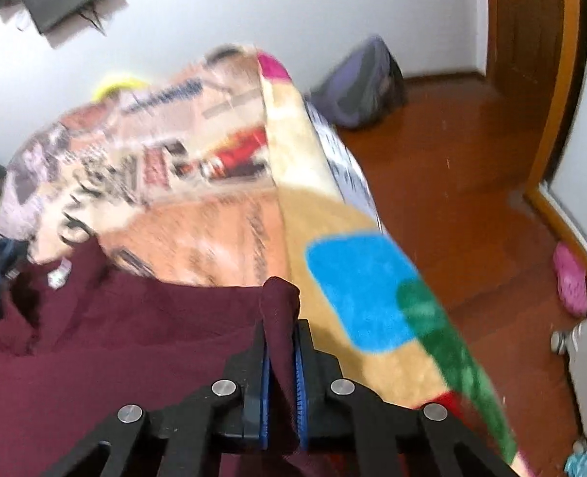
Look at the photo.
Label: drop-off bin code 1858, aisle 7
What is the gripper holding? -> It is pinching a fold of maroon cloth.
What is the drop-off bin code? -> Bin code 1858
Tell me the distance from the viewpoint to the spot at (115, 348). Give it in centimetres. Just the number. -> 16.4
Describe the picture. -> A black gripper pinches maroon cloth above a colorful patterned fabric, with a reddish-brown floor and a pale wall beyond.
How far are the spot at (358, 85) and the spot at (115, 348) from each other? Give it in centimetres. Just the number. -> 128.8
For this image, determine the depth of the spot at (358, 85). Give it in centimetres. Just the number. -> 114.6
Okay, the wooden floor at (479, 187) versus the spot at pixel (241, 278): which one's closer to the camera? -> spot at pixel (241, 278)
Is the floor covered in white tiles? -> No, the floor is reddish-brown, not white.
